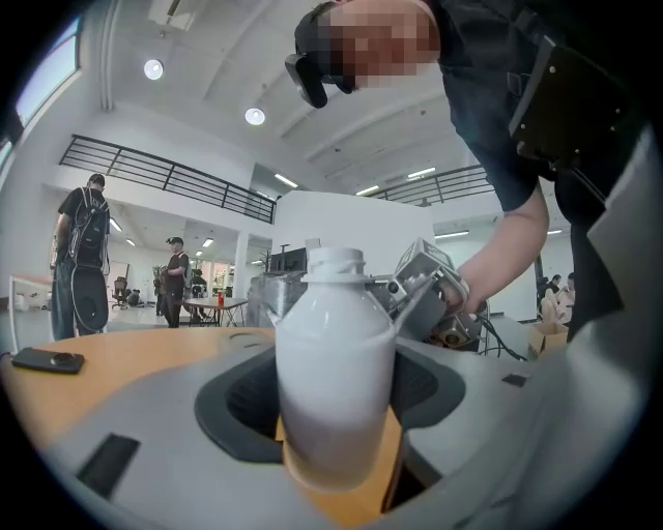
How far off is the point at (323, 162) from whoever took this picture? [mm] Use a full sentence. From the lens, the point at (323, 162) is about 7493 millimeters away.
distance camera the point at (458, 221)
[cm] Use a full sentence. The camera is separated from the point at (458, 221) by 381.6 centimeters.
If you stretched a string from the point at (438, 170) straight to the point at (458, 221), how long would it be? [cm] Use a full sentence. Going straight from the point at (438, 170) to the point at (458, 221) covers 559.1 centimeters.
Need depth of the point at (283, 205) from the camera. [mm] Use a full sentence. The distance from the camera to the point at (283, 205) is 5494 millimeters.
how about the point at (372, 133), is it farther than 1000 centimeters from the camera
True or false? False.
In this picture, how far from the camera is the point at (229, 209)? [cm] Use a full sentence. The range from the camera to the point at (229, 209) is 451.1 centimeters.
